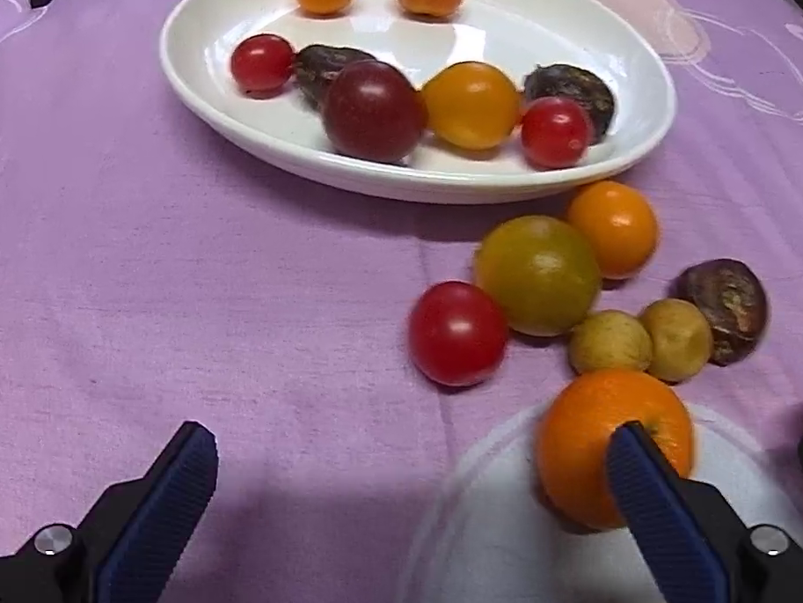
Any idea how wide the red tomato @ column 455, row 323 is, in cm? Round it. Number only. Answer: 3
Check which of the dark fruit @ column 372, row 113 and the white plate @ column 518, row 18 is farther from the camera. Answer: white plate
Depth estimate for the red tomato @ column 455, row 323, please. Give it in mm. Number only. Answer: 149
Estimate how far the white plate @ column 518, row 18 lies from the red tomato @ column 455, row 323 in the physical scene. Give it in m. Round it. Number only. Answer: 0.25
